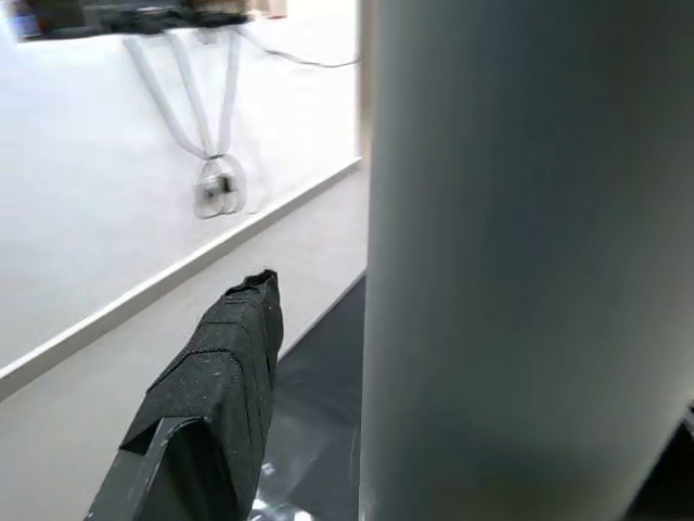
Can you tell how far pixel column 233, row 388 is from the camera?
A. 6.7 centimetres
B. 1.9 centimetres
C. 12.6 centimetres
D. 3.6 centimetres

A

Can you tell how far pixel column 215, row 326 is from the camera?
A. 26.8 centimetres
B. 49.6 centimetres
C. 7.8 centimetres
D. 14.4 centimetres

C

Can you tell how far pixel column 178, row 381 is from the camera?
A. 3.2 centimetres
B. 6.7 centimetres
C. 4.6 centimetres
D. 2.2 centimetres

B

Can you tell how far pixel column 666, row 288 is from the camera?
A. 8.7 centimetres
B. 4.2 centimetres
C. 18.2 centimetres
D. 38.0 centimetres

B

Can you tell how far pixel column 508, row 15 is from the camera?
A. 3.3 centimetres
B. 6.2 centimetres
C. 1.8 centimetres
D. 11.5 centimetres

A

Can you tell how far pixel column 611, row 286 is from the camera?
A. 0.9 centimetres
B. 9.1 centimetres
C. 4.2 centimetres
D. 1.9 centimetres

C

